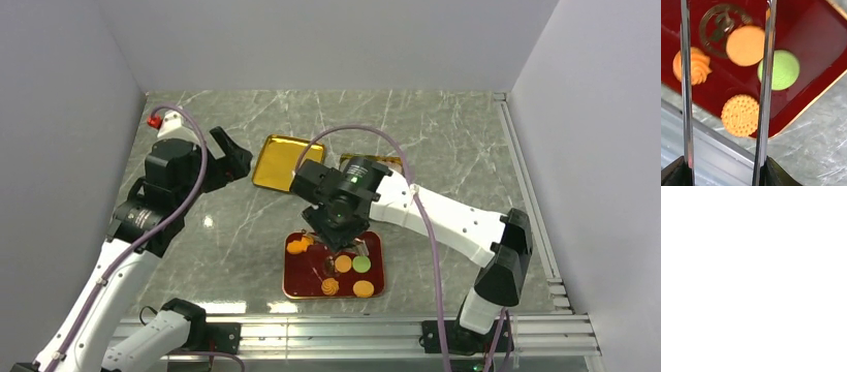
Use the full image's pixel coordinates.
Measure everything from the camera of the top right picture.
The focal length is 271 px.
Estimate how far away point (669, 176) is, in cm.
11.1
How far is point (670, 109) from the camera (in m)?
0.336
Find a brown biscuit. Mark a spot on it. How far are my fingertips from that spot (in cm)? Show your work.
Where the fingertips would meet: pixel (725, 162), depth ~ 14.9 cm
Brown biscuit: pixel (740, 114), depth ~ 31.0 cm
Ahead = object depth - fingertip depth = 31.0 - 14.9 = 16.1 cm
Right of the fingertips ~ 1.1 cm
Down from the fingertips ~ -3.5 cm
Distance = sqrt(ahead**2 + right**2 + down**2) = sqrt(16.1**2 + 1.1**2 + (-3.5)**2) = 16.5 cm
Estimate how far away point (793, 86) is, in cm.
30.9
